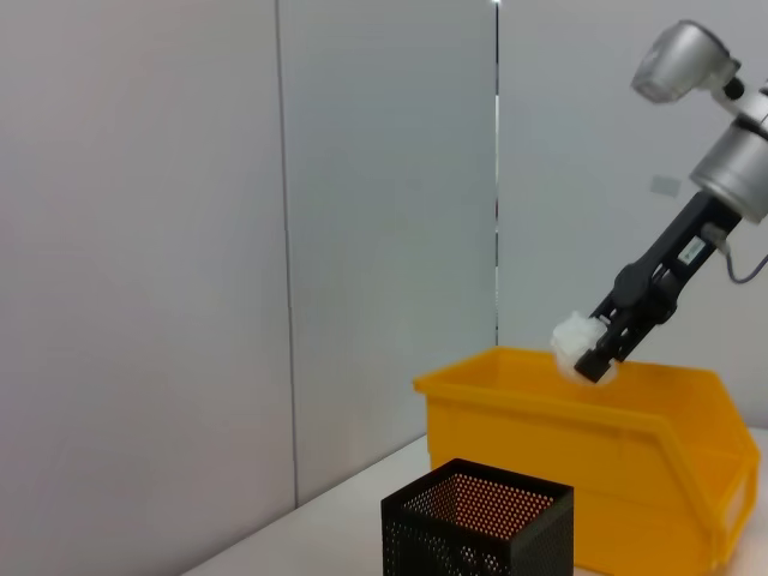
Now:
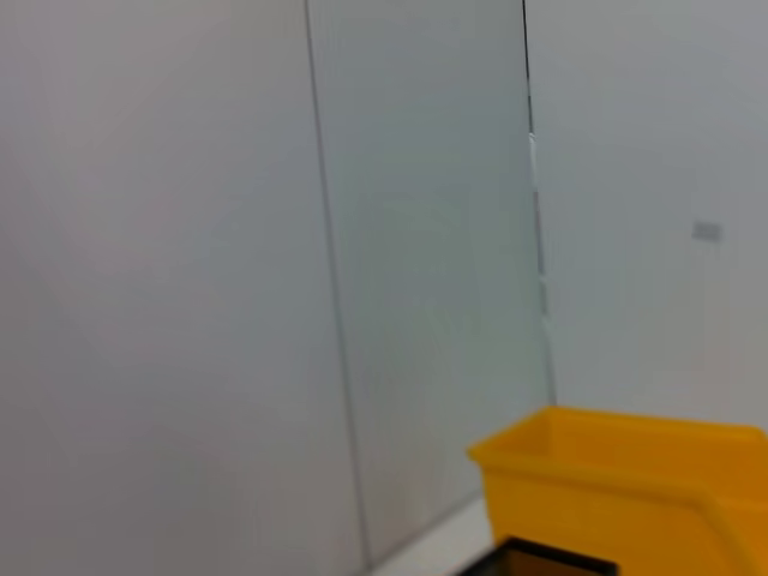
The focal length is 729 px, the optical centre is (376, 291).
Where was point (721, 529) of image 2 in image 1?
[676, 464]
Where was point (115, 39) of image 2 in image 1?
out of view
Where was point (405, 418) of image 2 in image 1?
[347, 352]
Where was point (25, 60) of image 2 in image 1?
out of view
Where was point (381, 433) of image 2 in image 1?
[321, 365]
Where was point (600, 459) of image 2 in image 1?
[547, 400]
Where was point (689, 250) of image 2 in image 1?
[646, 203]
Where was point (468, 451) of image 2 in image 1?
[413, 382]
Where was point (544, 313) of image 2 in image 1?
[494, 262]
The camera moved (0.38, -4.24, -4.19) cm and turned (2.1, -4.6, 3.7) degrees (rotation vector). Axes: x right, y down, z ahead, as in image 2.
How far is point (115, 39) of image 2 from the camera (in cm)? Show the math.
In image 1: out of view, so can't triangulate
Estimated depth ≈ 47.1 cm
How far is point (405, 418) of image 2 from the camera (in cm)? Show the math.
In image 1: (347, 352)
Lens distortion: small
With the camera's turn undone = (347, 352) rotated by (-2.1, 4.6, -3.7) degrees = (410, 379)
Disparity in y = 379 − 418 = -39 px
Pixels from centre = 379 − 291 = 88 px
Depth = (focal length × move down − pixels from centre × move ahead) / disparity = (729 × (-4.24) − 88 × (-4.19)) / (-39) = (-3090.96 − (-368.72)) / (-39) = -2722.24 / (-39) = 69.8 cm
